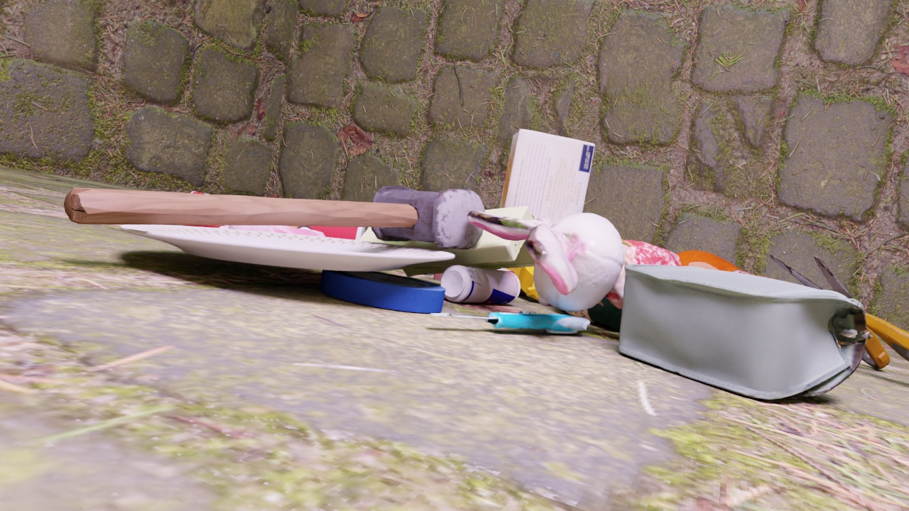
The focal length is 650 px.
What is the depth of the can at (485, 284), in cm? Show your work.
Edges: (440, 282), (520, 289)
Physical span ≈ 7.4 cm
Span in pixels = √((520 − 440)² + (289 − 282)²) = 80 px
Depth = focal length × physical span ÷ span in pixels = 650 × 7.4 ÷ 80 = 60.1 cm
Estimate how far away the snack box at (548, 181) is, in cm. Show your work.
Edges: (556, 135), (539, 219)
Physical span ≈ 11.4 cm
Span in pixels = √((556 − 539)² + (219 − 135)²) = 86 px
Depth = focal length × physical span ÷ span in pixels = 650 × 11.4 ÷ 86 = 86.2 cm
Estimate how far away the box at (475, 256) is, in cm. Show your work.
Edges: (366, 230), (531, 218)
Physical span ≈ 16.7 cm
Span in pixels = √((531 − 366)² + (230 − 218)²) = 165 px
Depth = focal length × physical span ÷ span in pixels = 650 × 16.7 ÷ 165 = 65.8 cm
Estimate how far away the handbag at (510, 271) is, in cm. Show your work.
Edges: (433, 274), (520, 292)
Physical span ≈ 10.9 cm
Span in pixels = √((520 − 433)² + (292 − 274)²) = 89 px
Depth = focal length × physical span ÷ span in pixels = 650 × 10.9 ÷ 89 = 79.6 cm
